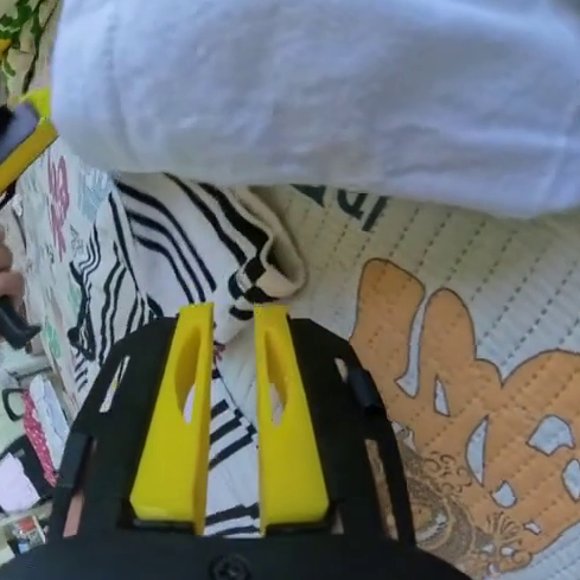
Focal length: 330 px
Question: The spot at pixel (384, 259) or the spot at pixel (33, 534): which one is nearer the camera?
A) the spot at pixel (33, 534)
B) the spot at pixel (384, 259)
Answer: B

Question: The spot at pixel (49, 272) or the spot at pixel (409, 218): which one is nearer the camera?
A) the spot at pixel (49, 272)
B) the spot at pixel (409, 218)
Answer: B

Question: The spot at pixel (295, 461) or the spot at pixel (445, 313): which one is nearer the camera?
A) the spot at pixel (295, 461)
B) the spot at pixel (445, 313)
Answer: A

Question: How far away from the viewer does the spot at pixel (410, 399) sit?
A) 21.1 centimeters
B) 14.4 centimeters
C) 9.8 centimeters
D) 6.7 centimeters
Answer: B

